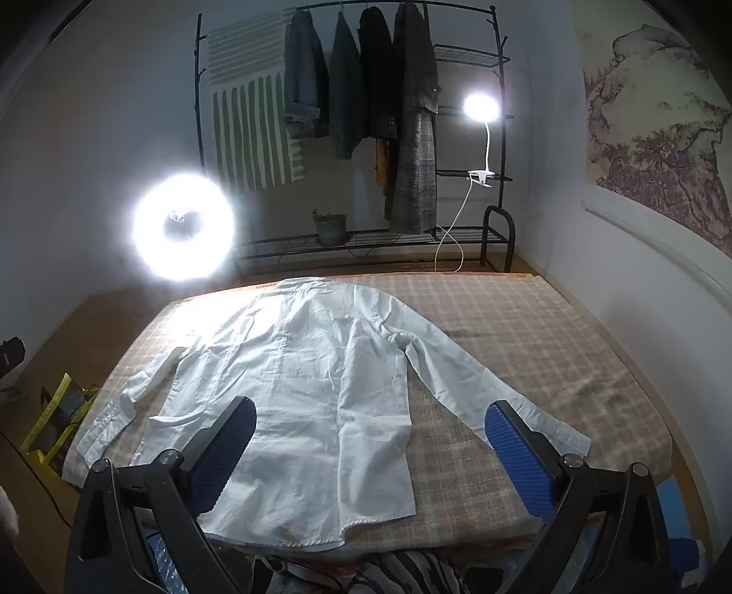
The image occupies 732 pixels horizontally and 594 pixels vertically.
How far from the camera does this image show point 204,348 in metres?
0.51

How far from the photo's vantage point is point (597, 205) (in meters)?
0.82

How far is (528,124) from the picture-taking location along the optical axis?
1.16m

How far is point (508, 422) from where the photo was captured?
89mm

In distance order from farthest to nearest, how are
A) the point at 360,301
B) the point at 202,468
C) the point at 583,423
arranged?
1. the point at 360,301
2. the point at 583,423
3. the point at 202,468

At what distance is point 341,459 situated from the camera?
29.1 centimetres

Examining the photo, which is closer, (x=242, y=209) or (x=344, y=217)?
(x=344, y=217)

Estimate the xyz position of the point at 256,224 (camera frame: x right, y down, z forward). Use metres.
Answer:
(-0.684, -0.560, 1.541)

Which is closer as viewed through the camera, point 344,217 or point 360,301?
point 360,301

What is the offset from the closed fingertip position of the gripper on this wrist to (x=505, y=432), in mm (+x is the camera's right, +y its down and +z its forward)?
(49, 6, -40)

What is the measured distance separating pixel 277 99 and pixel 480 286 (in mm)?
1062

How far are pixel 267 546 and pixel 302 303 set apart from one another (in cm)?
47.3

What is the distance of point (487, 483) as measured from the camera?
0.25m

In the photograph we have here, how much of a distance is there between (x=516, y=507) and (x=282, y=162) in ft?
4.23

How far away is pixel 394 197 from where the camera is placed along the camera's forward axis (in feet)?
3.20

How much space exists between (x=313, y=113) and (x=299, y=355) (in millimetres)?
778

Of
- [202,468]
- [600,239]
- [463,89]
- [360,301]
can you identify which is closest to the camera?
[202,468]

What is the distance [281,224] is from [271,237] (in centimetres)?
10.4

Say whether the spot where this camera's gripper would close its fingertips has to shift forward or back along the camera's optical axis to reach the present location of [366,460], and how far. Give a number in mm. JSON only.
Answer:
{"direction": "forward", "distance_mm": 148}

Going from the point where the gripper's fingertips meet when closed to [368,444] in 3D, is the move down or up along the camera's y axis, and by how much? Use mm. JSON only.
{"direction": "down", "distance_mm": 107}

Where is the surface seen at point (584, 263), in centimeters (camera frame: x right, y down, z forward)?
(98.9, -24.8, 100.3)

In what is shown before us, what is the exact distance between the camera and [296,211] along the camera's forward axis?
152.1 cm

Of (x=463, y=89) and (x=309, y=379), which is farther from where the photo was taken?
(x=463, y=89)

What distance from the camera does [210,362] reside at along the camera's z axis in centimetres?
47.5

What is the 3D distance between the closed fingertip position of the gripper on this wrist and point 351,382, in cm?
28.0

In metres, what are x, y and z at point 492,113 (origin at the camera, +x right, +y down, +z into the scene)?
(0.430, -0.718, 0.727)

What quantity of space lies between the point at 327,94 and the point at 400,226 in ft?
1.87
